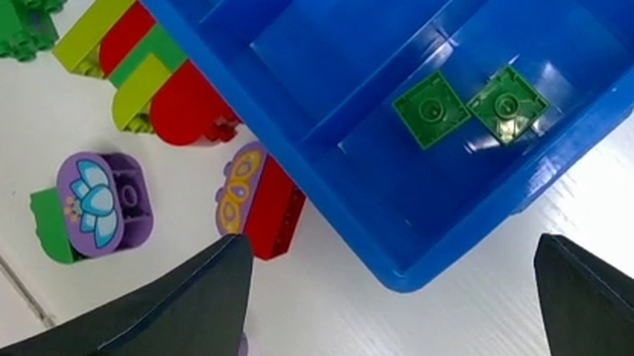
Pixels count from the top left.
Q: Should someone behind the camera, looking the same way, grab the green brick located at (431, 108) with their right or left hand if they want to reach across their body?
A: left
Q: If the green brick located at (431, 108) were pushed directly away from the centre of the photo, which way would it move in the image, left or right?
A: right
